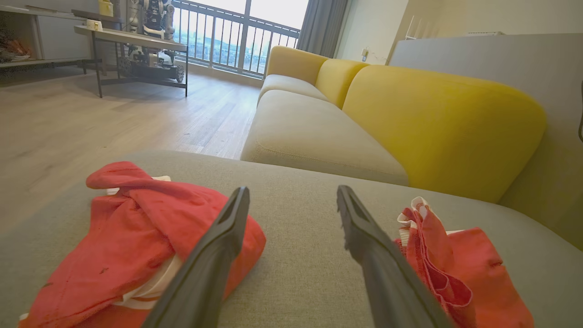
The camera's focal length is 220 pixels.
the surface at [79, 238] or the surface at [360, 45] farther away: the surface at [360, 45]
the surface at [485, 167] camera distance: 69.5 cm
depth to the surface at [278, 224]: 31.3 cm
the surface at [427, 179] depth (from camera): 74.9 cm
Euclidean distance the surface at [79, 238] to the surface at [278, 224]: 23.1 cm
